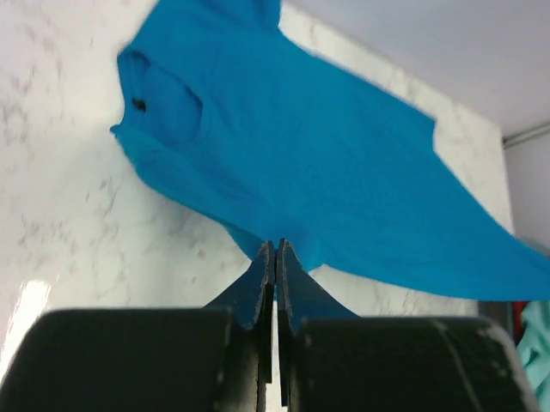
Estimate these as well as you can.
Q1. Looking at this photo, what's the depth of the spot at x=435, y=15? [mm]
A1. 616

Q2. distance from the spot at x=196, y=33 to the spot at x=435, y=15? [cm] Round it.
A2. 44

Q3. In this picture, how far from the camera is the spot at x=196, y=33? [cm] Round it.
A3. 50

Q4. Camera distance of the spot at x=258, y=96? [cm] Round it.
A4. 51

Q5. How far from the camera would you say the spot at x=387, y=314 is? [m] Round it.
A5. 0.56

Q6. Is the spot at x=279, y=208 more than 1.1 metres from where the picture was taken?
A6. nope

